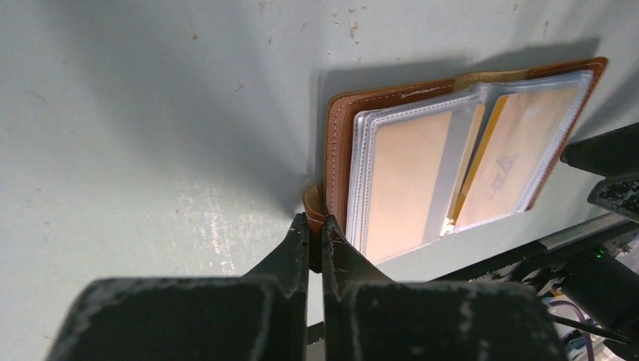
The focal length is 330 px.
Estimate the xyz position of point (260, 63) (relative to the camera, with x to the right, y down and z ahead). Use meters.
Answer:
(-0.020, -0.038, 0.104)

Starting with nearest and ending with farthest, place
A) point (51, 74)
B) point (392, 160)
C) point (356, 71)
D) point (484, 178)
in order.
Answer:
point (51, 74) < point (356, 71) < point (392, 160) < point (484, 178)

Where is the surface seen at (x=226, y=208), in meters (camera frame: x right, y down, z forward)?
(-0.039, 0.011, 0.133)

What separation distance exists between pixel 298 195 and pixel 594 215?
33.5 cm

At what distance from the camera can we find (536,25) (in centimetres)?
14.2

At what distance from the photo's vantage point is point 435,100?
0.134 meters

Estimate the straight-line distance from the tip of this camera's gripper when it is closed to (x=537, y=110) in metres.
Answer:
0.123

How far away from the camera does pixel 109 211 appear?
0.113m

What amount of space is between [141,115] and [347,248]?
0.076m

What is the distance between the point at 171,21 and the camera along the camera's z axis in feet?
0.289

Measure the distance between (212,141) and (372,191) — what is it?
2.84 inches

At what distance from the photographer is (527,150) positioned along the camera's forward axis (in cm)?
17.8

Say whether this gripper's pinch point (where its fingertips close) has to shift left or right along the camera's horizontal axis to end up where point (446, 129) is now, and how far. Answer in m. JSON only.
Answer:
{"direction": "right", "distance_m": 0.056}

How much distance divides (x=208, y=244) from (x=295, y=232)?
47 mm

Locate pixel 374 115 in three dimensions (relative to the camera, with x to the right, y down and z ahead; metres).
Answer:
(0.020, -0.025, 0.125)

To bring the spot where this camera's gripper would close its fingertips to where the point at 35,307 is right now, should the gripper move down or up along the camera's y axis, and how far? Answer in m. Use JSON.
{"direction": "down", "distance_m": 0.030}

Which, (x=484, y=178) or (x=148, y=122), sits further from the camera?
(x=484, y=178)

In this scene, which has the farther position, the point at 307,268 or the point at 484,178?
the point at 484,178

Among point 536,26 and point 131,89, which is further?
point 536,26

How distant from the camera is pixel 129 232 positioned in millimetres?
121

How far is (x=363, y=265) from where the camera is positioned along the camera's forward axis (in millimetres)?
87

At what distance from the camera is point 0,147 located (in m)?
0.089

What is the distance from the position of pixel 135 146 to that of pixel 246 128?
3.6 centimetres

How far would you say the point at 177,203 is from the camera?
0.122 meters

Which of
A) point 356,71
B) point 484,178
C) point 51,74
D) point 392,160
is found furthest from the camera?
point 484,178

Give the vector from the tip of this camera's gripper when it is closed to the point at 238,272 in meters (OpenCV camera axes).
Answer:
(-0.039, 0.026, 0.010)

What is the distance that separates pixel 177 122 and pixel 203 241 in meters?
0.057
